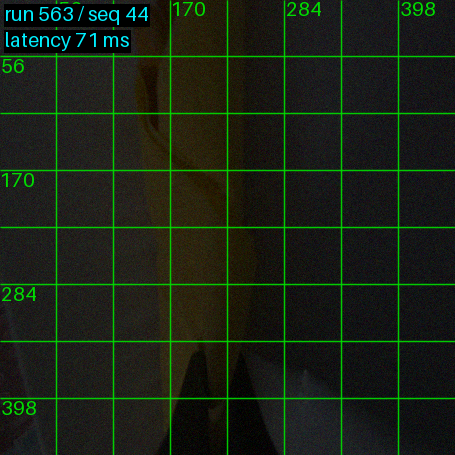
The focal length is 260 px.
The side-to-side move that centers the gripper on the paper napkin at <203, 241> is 4 millimetres left.
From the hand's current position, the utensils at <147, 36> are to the left.
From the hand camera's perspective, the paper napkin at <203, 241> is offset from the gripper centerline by 48 millimetres up.
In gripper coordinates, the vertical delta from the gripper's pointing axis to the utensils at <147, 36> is 98 millimetres up.
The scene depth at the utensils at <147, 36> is 72 millimetres.
